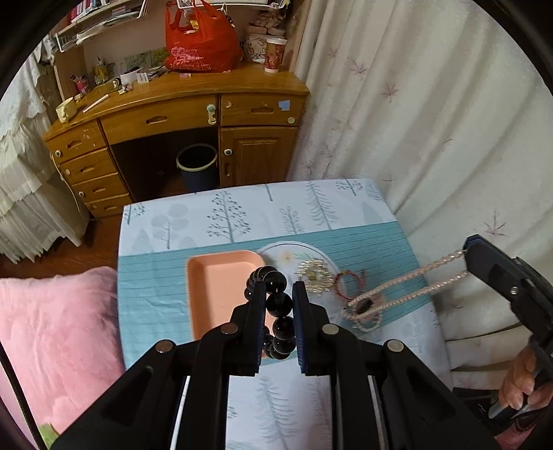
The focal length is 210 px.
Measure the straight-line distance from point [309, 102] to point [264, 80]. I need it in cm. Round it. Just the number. 20
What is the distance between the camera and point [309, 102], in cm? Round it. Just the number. 74
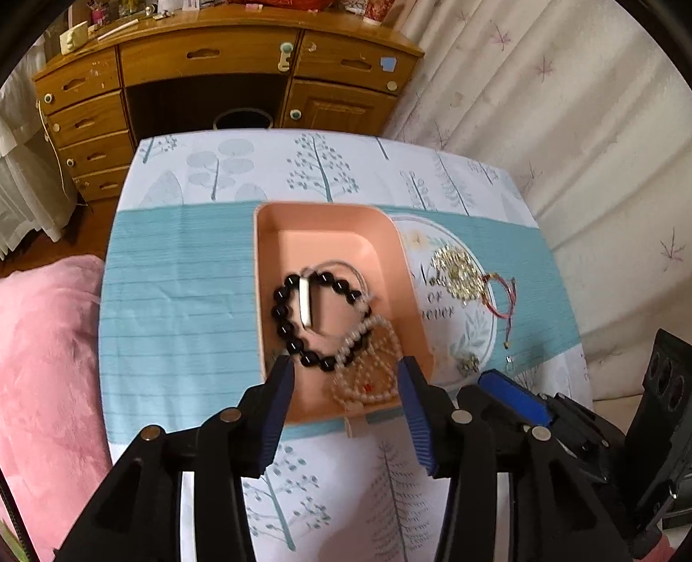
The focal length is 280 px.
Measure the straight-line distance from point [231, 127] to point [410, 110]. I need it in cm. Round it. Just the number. 69
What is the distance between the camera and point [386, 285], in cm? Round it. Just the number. 27
